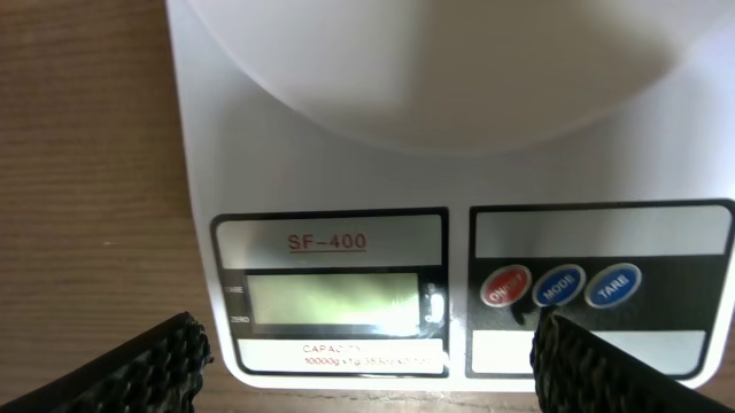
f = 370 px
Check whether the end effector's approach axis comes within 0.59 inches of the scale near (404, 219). No.
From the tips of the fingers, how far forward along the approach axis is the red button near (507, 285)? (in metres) 0.014 metres.
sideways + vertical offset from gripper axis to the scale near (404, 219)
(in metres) Move the gripper 0.010 metres right and 0.024 metres up.
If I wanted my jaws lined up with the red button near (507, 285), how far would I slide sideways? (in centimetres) Estimate: 3.9 centimetres right.
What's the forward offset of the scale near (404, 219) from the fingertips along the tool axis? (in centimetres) Approx. 2.0 centimetres.
